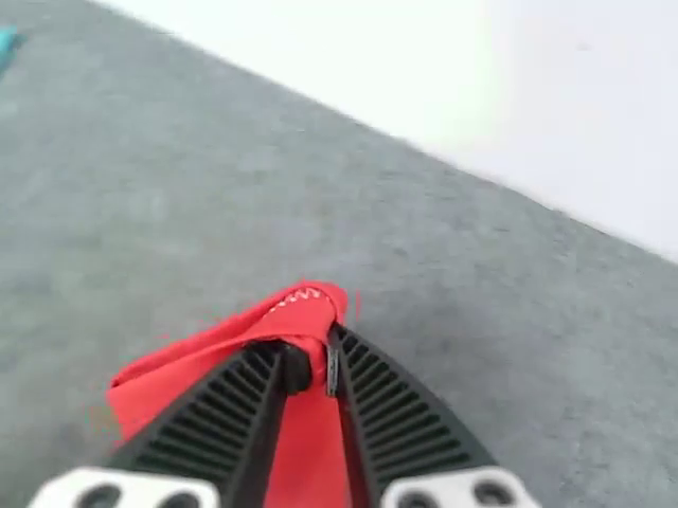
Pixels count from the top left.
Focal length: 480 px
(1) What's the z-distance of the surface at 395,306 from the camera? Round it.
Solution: 0.33 meters
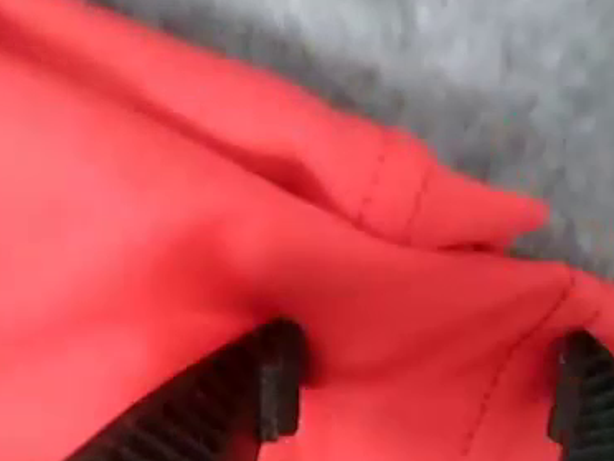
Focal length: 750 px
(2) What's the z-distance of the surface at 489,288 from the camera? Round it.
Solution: 0.11 meters
